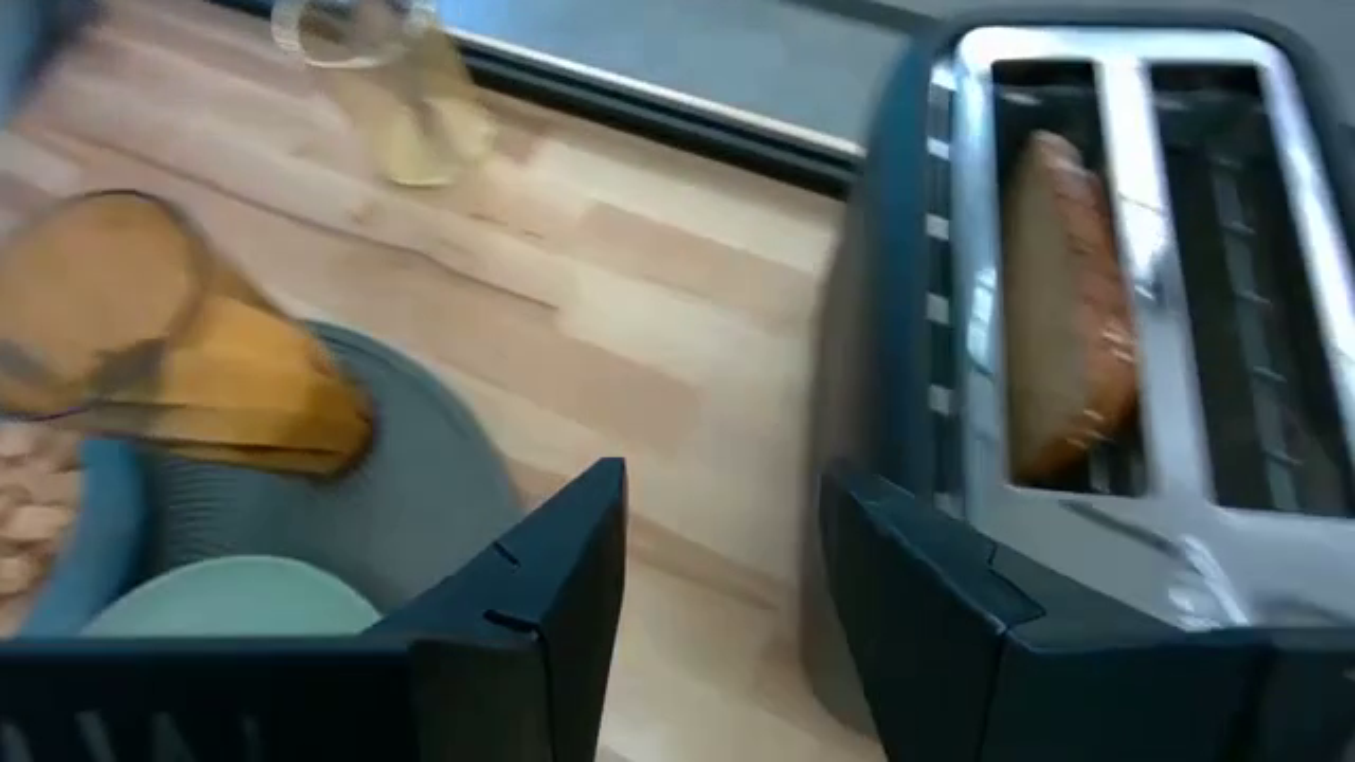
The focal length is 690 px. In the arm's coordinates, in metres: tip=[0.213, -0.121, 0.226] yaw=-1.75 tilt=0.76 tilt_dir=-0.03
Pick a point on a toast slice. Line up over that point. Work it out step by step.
Toast slice: pixel (1070, 297)
Where the gripper would land: (771, 609)
Error right in the picture ≈ 0.086 m
Error up in the picture ≈ 0.066 m
Picture right, in the arm's axes = (cos(yaw), sin(yaw)) = (cos(-1.75), sin(-1.75)) = (-0.178, -0.984)
Picture up, in the arm's axes = (-sin(yaw), cos(yaw)) = (0.984, -0.178)
Move = error right · picture right + error up · picture up = 0.086 · (-0.178, -0.984) + 0.066 · (0.984, -0.178) = (0.050, -0.096) m
Target = tip + move = (0.213, -0.121) + (0.050, -0.096) = (0.263, -0.217) m
Distance to move = √(0.050² + (-0.096)²) = 0.108 m
Lined up already (within 0.02 m)? 0.108 ≥ 0.02, so no
